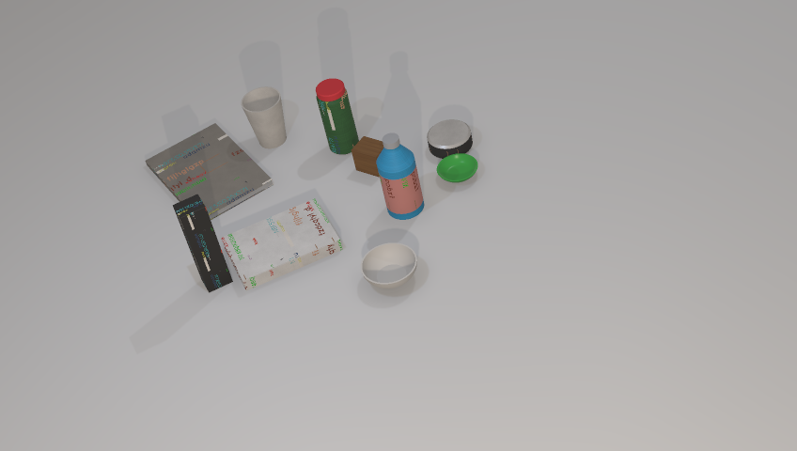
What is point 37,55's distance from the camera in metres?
3.026

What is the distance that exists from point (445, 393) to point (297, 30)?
3.618 feet

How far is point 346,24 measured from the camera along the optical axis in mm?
2910

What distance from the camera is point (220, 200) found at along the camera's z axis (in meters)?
2.536

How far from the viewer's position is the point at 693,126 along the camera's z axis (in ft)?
8.149

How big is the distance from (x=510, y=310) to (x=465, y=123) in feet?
1.539

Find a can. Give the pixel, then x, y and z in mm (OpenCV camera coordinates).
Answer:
(449,138), at (97, -165, 2521)

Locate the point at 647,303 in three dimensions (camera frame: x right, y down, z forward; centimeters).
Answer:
(41.0, 12.8, 219.1)

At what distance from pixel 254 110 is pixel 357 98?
22.0cm

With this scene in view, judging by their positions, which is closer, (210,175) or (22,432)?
(22,432)

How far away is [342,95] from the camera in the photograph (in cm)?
250.3

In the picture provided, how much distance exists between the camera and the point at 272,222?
2449 millimetres

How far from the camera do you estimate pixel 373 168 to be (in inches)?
99.19

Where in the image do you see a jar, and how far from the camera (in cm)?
(336, 116), 252.0 cm

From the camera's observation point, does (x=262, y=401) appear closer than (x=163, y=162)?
Yes

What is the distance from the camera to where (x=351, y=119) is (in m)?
2.551

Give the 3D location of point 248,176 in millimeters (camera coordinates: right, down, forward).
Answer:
(-291, -96, 2574)

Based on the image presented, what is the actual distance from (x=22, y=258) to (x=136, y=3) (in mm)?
834

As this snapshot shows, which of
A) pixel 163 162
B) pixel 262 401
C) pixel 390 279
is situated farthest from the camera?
pixel 163 162
